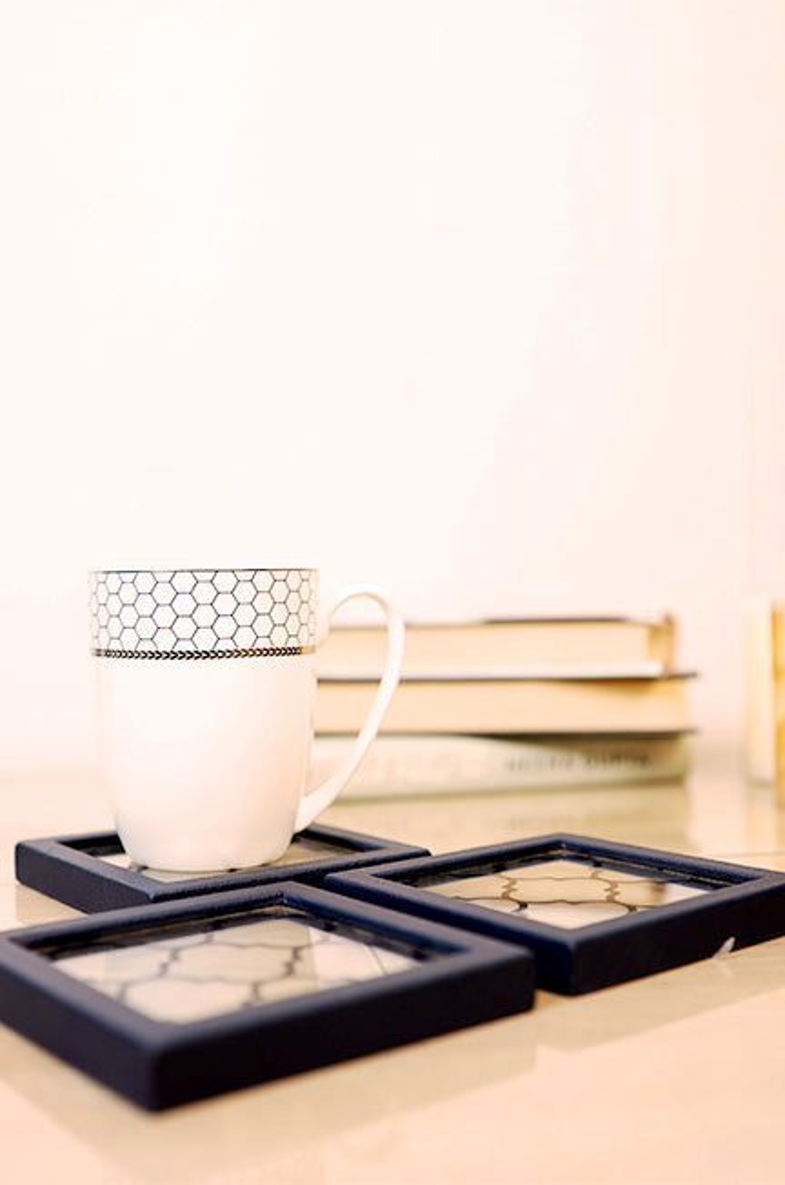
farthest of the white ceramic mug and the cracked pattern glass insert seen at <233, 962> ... the white ceramic mug
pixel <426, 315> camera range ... 1.030 meters
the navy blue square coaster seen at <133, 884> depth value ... 0.562 meters
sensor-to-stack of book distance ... 0.848 meters
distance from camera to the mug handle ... 0.634 meters
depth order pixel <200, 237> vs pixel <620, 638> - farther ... pixel <200, 237>
